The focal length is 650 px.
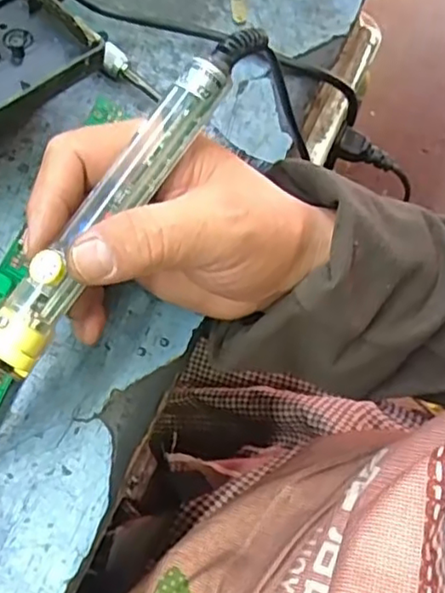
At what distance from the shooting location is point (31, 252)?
24.5 centimetres

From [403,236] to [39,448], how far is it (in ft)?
0.651

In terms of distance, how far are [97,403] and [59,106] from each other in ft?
0.604

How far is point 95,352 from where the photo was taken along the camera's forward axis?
12.36 inches

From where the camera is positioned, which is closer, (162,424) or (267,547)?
(267,547)

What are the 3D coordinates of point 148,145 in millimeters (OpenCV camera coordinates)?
(-30, -61, 257)

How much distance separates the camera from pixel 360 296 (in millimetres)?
306

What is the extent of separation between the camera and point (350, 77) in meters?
0.466

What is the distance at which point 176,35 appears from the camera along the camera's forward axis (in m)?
0.411

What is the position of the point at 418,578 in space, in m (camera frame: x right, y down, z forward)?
(0.067, 0.098, 0.243)

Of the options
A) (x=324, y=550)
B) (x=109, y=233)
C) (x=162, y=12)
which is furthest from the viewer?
(x=162, y=12)

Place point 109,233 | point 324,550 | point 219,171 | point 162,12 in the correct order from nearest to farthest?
point 109,233, point 219,171, point 324,550, point 162,12

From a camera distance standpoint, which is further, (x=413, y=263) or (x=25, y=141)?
(x=25, y=141)

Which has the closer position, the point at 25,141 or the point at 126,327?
the point at 126,327

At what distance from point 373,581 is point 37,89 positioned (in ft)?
0.828

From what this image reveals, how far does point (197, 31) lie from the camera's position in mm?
413

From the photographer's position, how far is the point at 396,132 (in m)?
1.521

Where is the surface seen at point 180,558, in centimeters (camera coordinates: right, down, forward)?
(-2.3, 13.7, 35.5)

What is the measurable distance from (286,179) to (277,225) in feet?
0.225

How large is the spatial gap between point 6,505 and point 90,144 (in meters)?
0.157

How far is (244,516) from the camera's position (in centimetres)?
36.1

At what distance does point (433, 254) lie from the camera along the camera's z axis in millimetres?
335

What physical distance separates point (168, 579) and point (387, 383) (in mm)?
156
